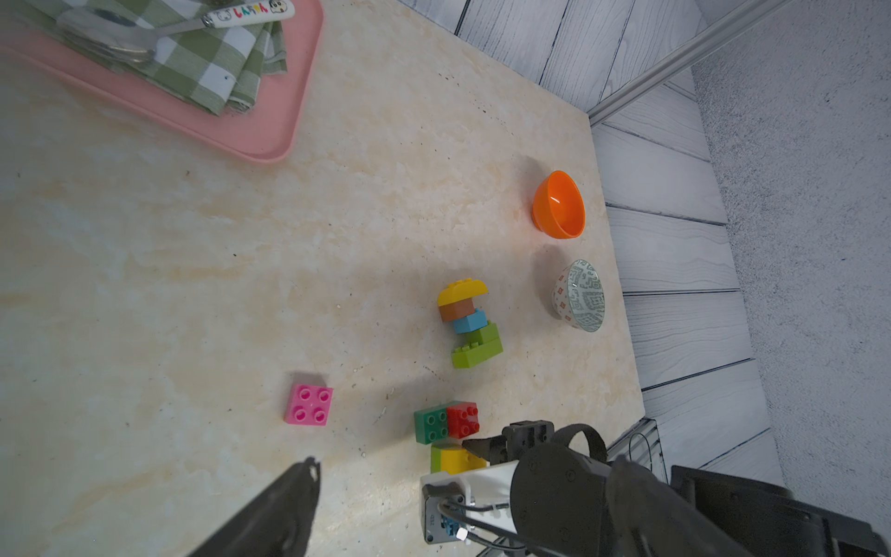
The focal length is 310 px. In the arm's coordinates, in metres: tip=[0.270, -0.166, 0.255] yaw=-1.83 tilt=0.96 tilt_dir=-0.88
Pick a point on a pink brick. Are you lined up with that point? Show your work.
Pink brick: pixel (311, 399)
Going straight down, the gripper lands at: (287, 415)
Gap right in the image ≈ 0.017 m
Gap up in the image ≈ 0.012 m
Image right, in the arm's axes = (cos(yaw), sin(yaw)) = (cos(-1.83), sin(-1.83)) = (-0.256, -0.967)
Image up, in the arm's axes = (-sin(yaw), cos(yaw)) = (0.967, -0.256)
Move = gap right · image right + gap up · image up = 0.017 · (-0.256, -0.967) + 0.012 · (0.967, -0.256) = (0.007, -0.020) m
Target = tip + move = (0.270, -0.166) + (0.007, -0.020) = (0.277, -0.186) m
Distance to move = √(0.007² + (-0.020)²) = 0.021 m
Lined up (within 0.02 m)? 0.021 ≥ 0.02, so no
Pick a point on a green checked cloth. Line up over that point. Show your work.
Green checked cloth: pixel (209, 64)
Going straight down, the gripper lands at: (287, 415)
Gap right in the image ≈ -0.097 m
Gap up in the image ≈ 0.270 m
Image right, in the arm's axes = (cos(yaw), sin(yaw)) = (cos(-1.83), sin(-1.83)) = (-0.256, -0.967)
Image up, in the arm's axes = (-sin(yaw), cos(yaw)) = (0.967, -0.256)
Move = gap right · image right + gap up · image up = -0.097 · (-0.256, -0.967) + 0.270 · (0.967, -0.256) = (0.286, 0.025) m
Target = tip + move = (0.270, -0.166) + (0.286, 0.025) = (0.556, -0.141) m
Distance to move = √(0.286² + 0.025²) = 0.287 m
Lined up to begin with (within 0.02 m)? 0.287 ≥ 0.02, so no
